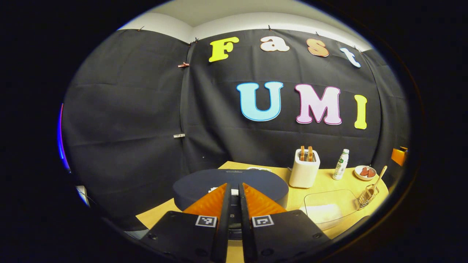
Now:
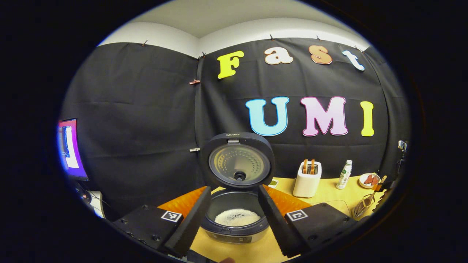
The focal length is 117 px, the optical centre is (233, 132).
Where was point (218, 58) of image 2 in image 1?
[211, 43]
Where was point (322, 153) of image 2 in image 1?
[315, 142]
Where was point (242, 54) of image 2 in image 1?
[237, 40]
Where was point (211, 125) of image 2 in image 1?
[198, 108]
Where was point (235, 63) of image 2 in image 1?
[228, 48]
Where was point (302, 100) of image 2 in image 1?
[296, 87]
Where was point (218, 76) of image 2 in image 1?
[209, 60]
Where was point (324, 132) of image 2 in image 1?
[318, 120]
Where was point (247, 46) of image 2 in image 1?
[243, 33]
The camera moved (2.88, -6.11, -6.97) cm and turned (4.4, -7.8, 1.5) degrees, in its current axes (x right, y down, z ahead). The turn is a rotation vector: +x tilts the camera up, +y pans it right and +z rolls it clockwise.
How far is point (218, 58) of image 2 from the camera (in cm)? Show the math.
In image 1: (211, 43)
Lens distortion: too large to triangulate
Depth by eye: about 94.4 cm
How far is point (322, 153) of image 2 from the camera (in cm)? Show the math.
In image 1: (315, 142)
Lens distortion: too large to triangulate
Depth by eye: about 63.7 cm
